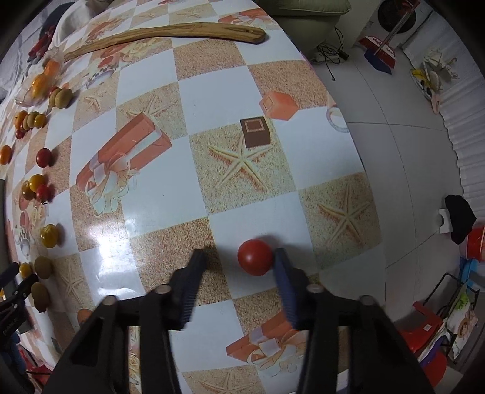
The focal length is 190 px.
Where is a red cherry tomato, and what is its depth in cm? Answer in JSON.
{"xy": [255, 253], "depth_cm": 10.7}
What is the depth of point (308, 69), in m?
0.14
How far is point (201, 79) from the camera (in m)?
0.14
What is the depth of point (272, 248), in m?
0.12
